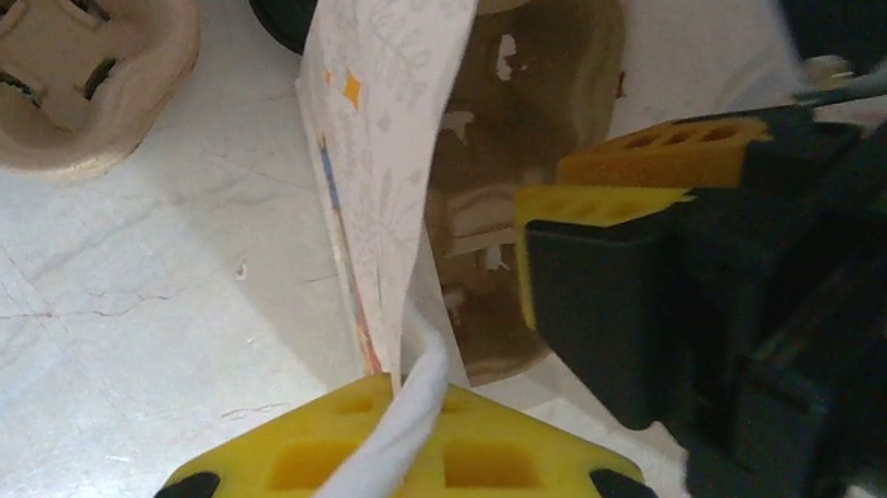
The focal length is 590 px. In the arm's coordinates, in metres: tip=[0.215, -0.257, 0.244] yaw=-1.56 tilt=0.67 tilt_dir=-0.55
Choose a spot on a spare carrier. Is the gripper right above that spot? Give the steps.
Spare carrier: at (44, 17)
Where the gripper would land: (227, 295)
Gap right in the picture ≈ -0.084 m
Gap up in the picture ≈ 0.125 m
Picture right, in the arm's axes = (cos(yaw), sin(yaw)) = (cos(-1.56), sin(-1.56)) = (0.011, -1.000)
Picture up, in the arm's axes = (-sin(yaw), cos(yaw)) = (1.000, 0.011)
Move = gap right * picture right + gap up * picture up = -0.084 * (0.011, -1.000) + 0.125 * (1.000, 0.011) = (0.124, 0.085) m
Goal = tip + move = (0.215, -0.257) + (0.124, 0.085) = (0.339, -0.172) m
Distance to move = sqrt(0.124^2 + 0.085^2) = 0.150 m
Lined up (within 0.02 m)? 0.150 >= 0.02, so no
